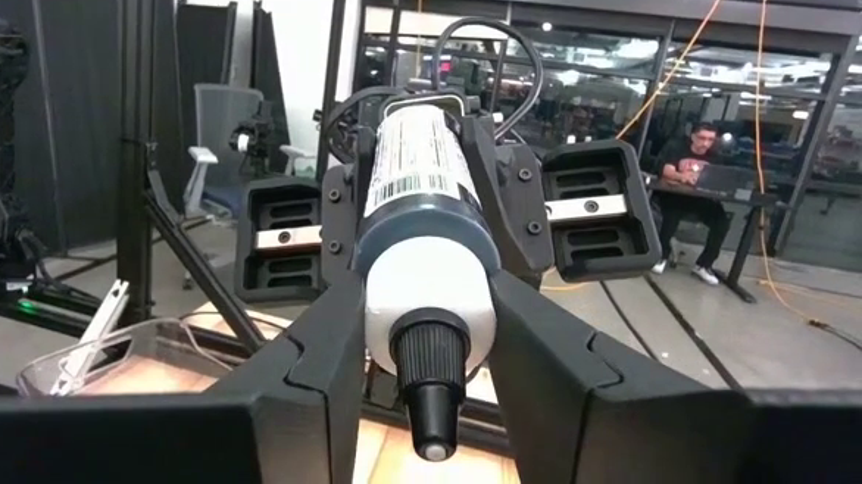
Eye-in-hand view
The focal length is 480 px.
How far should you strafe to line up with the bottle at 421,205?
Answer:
left 0.4 cm
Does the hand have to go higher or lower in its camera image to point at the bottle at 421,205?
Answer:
up
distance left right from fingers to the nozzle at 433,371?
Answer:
left 0.3 cm
